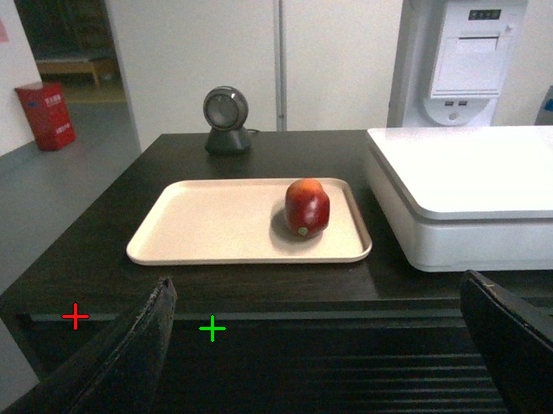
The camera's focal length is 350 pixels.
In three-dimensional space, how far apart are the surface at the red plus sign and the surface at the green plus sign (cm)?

15.1

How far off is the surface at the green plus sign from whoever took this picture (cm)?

36.3

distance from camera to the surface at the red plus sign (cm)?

37.0

